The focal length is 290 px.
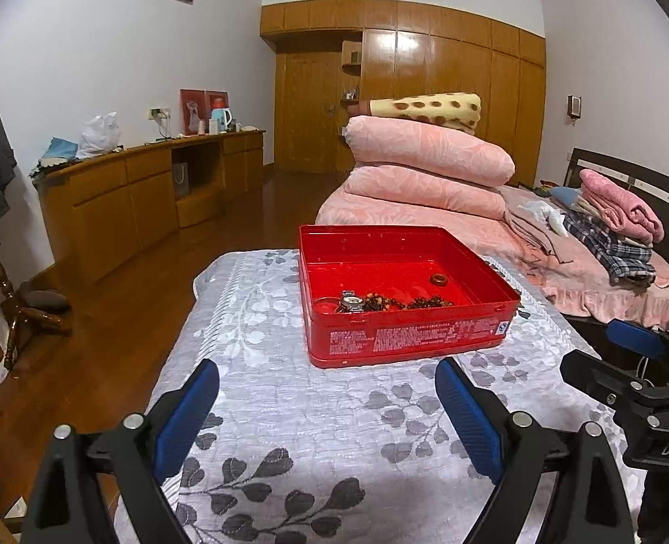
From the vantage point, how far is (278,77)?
10.976 feet

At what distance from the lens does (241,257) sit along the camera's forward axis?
47.1 centimetres

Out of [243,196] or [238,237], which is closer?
[238,237]

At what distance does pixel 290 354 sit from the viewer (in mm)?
289

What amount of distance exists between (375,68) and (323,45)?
0.989m

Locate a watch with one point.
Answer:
[351,301]

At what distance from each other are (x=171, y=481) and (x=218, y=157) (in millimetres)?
2304

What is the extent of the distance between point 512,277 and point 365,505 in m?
0.472

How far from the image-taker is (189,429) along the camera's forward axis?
0.077 meters

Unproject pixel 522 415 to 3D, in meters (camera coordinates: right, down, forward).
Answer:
(0.059, 0.044, 0.067)

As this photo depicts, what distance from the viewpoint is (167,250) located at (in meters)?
1.540

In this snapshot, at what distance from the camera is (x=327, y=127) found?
3.540 m

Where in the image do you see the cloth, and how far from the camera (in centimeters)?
(308, 429), 21.1 centimeters

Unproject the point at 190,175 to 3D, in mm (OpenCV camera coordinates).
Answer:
(-1180, -807, 2069)

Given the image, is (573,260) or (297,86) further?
(297,86)

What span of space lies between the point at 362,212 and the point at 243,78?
9.681ft

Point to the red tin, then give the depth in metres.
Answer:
[401, 327], 0.262 metres

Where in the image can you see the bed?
(598,283)

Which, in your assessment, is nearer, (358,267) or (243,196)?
(358,267)

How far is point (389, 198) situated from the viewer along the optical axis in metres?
1.017

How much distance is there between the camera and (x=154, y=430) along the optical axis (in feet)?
0.207

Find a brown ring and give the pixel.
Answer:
(438, 280)
